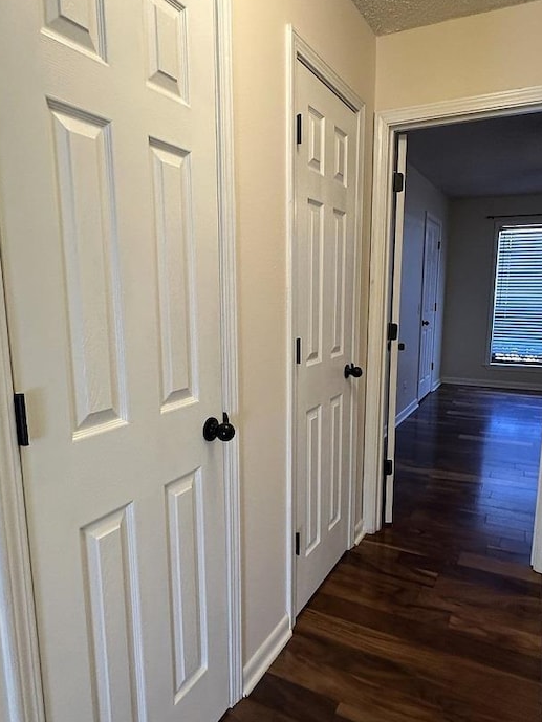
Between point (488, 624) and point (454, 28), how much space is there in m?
2.59

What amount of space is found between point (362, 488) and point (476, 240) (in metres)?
5.25

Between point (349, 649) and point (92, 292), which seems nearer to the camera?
point (92, 292)

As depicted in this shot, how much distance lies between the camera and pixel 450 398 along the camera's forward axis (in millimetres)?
6096

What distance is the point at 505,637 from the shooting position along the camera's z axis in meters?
1.86

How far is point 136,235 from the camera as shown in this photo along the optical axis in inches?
43.7

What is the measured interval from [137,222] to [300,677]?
1.59m

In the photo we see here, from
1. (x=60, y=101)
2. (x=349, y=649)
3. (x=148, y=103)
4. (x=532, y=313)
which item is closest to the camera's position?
(x=60, y=101)

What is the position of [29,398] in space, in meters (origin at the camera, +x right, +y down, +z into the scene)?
(-0.43, 0.07, 0.89)

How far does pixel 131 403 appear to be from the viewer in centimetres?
112

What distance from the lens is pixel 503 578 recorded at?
7.37 feet

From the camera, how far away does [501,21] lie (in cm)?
213

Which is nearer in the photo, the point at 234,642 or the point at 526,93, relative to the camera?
the point at 234,642

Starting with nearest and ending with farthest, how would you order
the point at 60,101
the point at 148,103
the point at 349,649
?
the point at 60,101 → the point at 148,103 → the point at 349,649

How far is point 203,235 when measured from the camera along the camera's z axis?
1.32 m

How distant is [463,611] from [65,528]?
178 centimetres

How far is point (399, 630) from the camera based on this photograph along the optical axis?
1.92 metres

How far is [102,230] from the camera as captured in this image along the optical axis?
103 cm

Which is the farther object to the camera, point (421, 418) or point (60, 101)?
point (421, 418)

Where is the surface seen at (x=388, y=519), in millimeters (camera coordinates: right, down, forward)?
(685, 922, 2784)

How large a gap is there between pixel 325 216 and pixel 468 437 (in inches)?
126

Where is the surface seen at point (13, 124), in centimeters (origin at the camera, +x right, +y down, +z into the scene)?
(-42, -39, 84)

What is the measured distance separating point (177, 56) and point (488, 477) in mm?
3282
